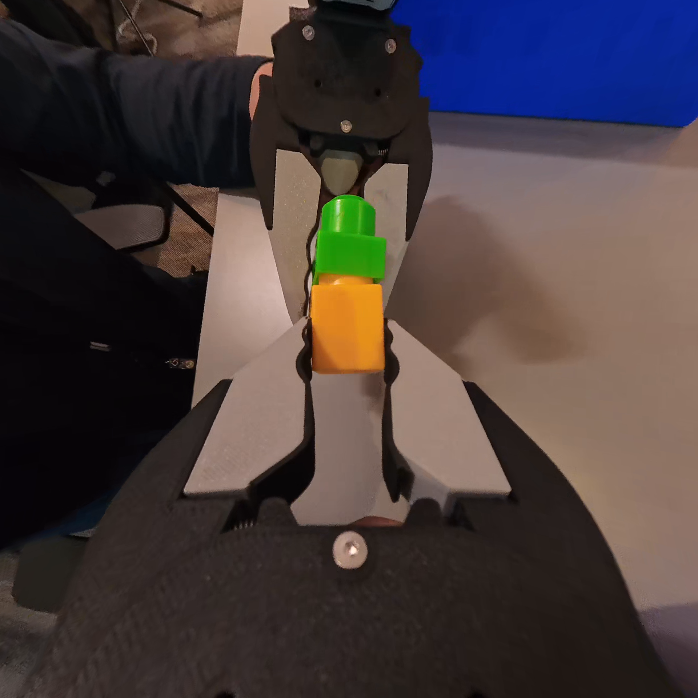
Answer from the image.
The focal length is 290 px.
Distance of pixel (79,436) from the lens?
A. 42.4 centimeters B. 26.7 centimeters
B
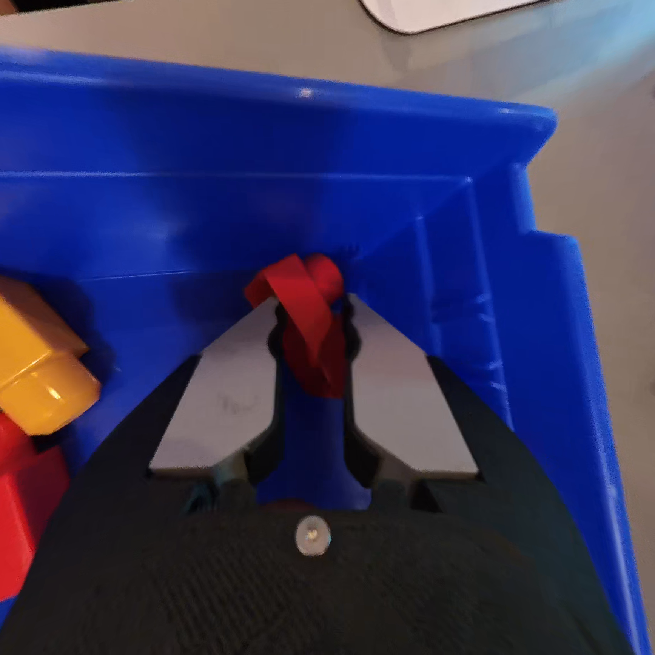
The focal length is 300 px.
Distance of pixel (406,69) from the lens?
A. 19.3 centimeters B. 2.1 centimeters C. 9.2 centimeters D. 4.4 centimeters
A
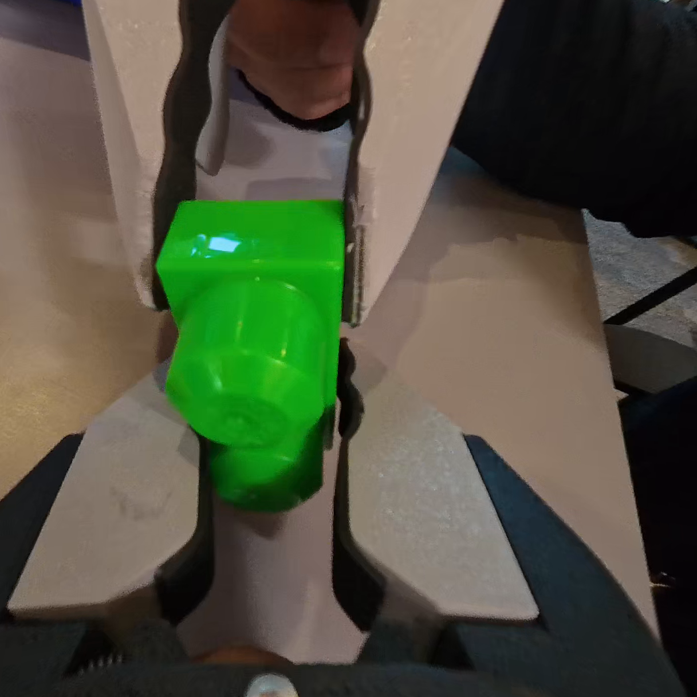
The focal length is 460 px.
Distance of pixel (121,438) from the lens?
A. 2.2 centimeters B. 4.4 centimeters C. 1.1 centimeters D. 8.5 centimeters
D
